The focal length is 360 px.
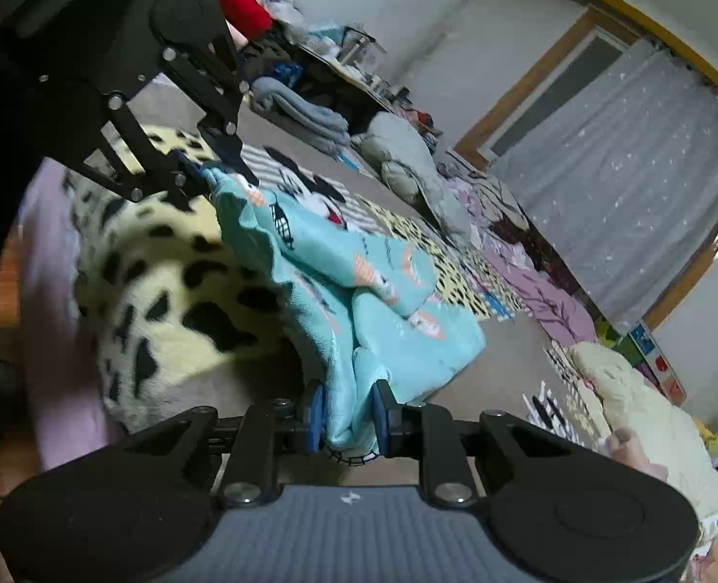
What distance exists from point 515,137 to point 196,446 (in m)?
2.245

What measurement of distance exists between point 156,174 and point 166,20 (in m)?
0.098

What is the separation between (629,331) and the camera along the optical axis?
1431 millimetres

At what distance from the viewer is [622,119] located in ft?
4.670

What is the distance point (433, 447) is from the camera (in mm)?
71

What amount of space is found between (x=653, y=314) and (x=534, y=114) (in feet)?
4.323

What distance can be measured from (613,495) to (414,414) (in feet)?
0.190

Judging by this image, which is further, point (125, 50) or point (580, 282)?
point (580, 282)

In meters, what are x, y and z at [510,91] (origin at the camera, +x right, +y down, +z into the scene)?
(0.945, -1.248, 1.846)

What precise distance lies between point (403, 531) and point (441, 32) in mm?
2821

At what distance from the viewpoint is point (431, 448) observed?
0.071m

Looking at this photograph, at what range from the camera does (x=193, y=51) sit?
16.8 cm

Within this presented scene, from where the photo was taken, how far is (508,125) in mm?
1877

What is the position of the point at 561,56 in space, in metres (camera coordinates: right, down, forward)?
(1.298, -1.504, 1.656)

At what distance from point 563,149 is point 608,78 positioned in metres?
0.638

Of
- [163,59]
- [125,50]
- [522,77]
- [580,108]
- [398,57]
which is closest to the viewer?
[125,50]

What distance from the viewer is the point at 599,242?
59.63 inches

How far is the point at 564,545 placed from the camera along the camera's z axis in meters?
0.038

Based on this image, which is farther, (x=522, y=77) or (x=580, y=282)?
(x=522, y=77)

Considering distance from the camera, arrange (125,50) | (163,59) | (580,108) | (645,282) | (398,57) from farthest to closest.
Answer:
(398,57), (580,108), (645,282), (163,59), (125,50)

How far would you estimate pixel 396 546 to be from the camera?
44 mm

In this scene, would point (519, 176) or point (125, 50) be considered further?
point (519, 176)

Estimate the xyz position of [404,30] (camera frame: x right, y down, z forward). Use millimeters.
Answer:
(314, -1719, 1898)
